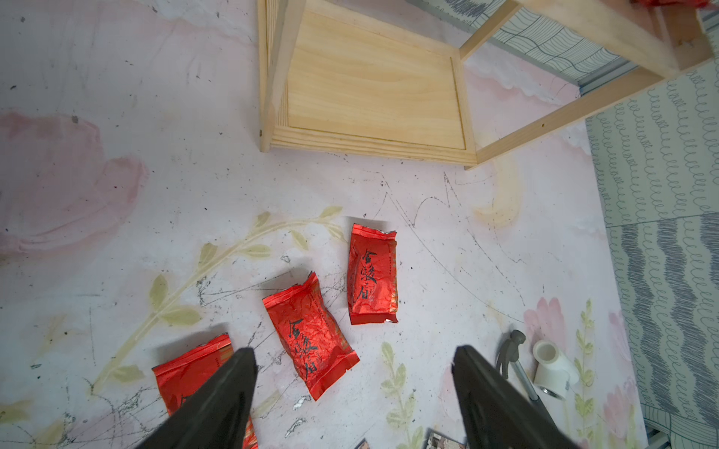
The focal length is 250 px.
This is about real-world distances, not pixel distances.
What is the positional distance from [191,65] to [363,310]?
0.292 meters

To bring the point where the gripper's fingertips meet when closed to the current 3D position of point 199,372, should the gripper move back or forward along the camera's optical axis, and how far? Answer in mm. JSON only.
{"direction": "forward", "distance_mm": 110}

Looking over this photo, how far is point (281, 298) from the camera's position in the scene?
237 mm

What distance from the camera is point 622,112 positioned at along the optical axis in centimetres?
58.9

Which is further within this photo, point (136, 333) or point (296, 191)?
point (296, 191)

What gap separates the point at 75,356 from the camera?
0.613 feet

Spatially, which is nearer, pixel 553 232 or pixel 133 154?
pixel 133 154

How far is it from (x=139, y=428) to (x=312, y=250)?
188 millimetres

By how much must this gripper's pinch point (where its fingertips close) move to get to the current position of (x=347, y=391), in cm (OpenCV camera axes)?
(-0.8, 11.9, 16.8)

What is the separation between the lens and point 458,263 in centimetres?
35.4

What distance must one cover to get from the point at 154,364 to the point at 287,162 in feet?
0.673

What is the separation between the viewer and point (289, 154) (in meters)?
0.281

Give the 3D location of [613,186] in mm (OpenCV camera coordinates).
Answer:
(611, -72, 594)

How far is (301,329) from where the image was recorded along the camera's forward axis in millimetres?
228

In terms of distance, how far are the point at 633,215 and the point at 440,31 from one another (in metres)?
0.573

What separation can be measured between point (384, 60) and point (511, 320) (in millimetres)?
393

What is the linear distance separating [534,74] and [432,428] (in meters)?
0.632

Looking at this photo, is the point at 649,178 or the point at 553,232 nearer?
the point at 553,232

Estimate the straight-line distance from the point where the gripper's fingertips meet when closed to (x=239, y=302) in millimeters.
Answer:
180

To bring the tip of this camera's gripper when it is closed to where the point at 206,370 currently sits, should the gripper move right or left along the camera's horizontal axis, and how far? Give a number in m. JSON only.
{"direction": "left", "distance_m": 0.122}

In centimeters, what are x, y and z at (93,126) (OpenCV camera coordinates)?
(-22.2, -7.3, 21.4)

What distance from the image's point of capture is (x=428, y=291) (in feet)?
1.068

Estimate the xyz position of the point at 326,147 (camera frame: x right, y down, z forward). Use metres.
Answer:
(-0.031, -0.072, 0.275)

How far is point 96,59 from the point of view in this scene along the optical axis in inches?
8.76

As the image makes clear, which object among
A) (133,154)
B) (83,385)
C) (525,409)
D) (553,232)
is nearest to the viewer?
(525,409)

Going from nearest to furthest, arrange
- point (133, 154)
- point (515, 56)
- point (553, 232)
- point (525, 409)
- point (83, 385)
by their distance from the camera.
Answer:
point (525, 409), point (83, 385), point (133, 154), point (553, 232), point (515, 56)

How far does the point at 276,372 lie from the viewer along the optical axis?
24.0 centimetres
